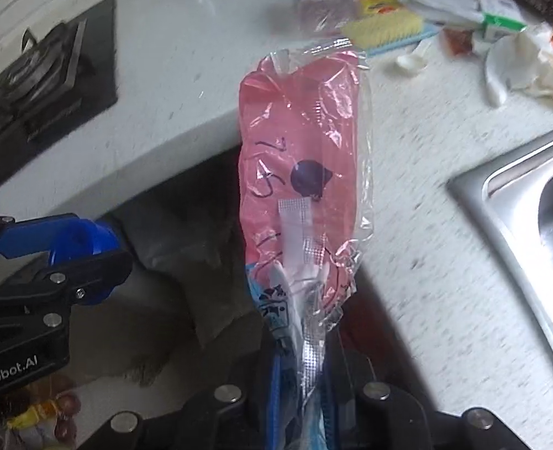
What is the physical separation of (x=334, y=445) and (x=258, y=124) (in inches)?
4.22

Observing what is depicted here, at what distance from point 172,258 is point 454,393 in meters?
0.693

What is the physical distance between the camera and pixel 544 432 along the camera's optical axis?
150mm

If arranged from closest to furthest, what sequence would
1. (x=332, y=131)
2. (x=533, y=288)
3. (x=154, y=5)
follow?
(x=332, y=131), (x=533, y=288), (x=154, y=5)

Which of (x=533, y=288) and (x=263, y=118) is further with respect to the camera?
(x=533, y=288)

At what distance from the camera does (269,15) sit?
1.310 feet

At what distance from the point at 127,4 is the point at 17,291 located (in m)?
0.652

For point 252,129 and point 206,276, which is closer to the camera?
point 252,129

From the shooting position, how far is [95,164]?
1.082ft

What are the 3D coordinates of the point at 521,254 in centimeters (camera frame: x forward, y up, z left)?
(21.3, -2.1, -19.1)

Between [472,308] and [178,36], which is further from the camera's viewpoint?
[178,36]

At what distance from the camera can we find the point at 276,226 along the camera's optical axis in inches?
4.46

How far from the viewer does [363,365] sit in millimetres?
90

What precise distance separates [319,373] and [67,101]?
48.2 cm

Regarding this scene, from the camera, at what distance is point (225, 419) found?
0.236ft

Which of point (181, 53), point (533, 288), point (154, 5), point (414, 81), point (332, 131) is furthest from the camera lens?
point (154, 5)

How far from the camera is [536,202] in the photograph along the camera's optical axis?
0.224m

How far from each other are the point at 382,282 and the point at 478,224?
0.304ft

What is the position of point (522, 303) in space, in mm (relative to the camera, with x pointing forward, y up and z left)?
(198, -57, -183)

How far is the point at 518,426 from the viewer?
0.521 ft

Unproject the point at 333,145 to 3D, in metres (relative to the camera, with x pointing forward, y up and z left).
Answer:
(0.115, 0.028, -0.020)

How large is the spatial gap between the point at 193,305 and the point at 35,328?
865mm

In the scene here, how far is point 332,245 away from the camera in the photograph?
0.361 feet
